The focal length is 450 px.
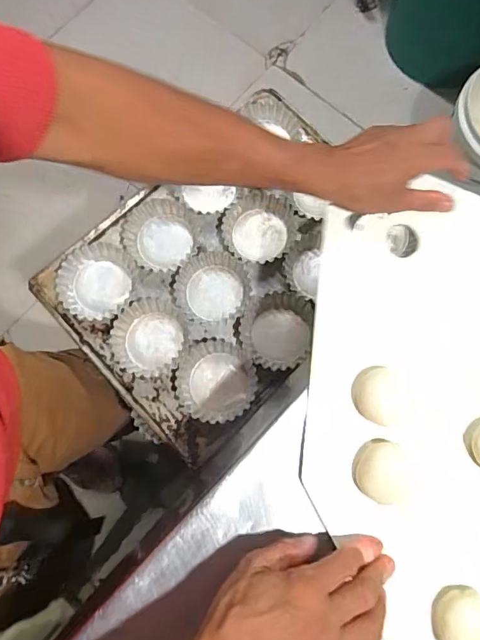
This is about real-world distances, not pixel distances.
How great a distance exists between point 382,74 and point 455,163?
1.194m

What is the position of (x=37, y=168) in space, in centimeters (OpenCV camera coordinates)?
(-56.8, -43.4, 130.2)

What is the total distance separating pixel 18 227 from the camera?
1332 mm

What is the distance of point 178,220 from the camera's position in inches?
24.46

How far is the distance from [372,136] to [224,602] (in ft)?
1.328

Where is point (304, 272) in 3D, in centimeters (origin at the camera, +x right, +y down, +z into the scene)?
(9.0, -6.7, 60.9)

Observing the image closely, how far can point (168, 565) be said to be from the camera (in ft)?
1.297

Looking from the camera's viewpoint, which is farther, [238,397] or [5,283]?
[5,283]

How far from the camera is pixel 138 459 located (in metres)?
1.208

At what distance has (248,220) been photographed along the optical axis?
0.631 m

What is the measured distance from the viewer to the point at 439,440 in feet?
1.589

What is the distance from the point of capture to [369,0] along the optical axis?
1.375m

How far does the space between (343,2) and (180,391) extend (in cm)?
147.6

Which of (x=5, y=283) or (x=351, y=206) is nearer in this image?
(x=351, y=206)

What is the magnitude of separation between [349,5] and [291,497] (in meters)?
1.577

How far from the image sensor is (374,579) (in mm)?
356

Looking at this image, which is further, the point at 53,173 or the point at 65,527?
the point at 53,173

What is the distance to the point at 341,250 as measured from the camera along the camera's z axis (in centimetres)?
59.8

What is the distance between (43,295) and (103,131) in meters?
0.362

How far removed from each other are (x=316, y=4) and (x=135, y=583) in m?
1.684

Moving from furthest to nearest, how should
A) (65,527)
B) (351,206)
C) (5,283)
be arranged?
(5,283) → (65,527) → (351,206)

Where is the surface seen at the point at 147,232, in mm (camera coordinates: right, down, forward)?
(-126, -123, 628)

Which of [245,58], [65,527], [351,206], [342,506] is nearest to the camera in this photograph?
[351,206]
